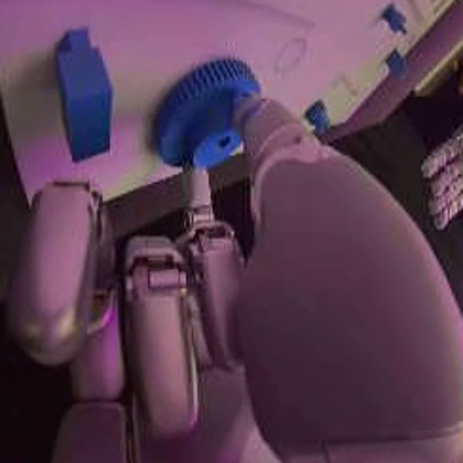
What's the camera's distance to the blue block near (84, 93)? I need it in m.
0.050

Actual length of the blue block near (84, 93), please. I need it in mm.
31

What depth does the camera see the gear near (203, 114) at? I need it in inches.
4.5

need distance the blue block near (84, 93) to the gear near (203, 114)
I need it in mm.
67

